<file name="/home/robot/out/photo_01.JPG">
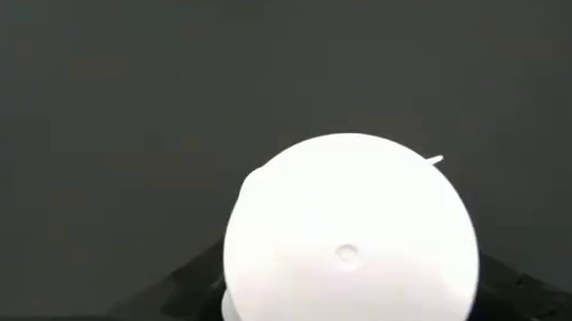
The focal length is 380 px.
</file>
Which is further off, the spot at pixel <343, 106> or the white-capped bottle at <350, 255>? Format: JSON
{"result": "spot at pixel <343, 106>"}
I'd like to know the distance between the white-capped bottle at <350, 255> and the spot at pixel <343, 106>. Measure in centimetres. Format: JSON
{"result_cm": 10.4}
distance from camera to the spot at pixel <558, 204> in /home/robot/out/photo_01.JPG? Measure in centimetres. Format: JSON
{"result_cm": 13.4}
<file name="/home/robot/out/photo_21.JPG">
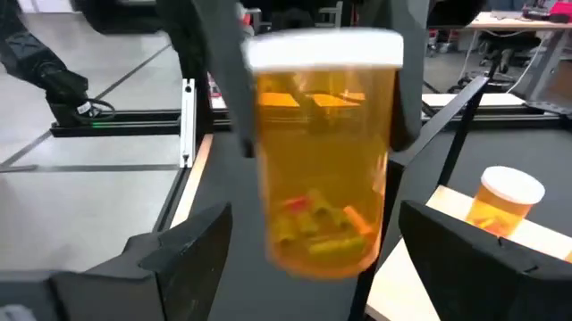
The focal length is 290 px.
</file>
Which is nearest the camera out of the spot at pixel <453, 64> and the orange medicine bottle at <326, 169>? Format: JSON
{"result": "orange medicine bottle at <326, 169>"}
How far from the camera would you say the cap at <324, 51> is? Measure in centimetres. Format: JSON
{"result_cm": 7.0}
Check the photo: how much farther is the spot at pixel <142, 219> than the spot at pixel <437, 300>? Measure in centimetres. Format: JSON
{"result_cm": 152.1}
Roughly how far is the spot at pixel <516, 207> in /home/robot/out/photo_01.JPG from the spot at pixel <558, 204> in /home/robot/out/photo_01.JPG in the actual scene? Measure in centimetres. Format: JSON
{"result_cm": 1.5}
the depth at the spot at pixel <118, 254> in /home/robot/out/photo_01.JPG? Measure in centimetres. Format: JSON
{"result_cm": 15.9}
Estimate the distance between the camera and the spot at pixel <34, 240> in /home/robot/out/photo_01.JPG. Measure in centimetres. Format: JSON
{"result_cm": 16.6}
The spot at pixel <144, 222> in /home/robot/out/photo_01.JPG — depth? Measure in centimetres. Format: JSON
{"result_cm": 16.0}
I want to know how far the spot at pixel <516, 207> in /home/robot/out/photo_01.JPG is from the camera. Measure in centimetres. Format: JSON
{"result_cm": 13.6}
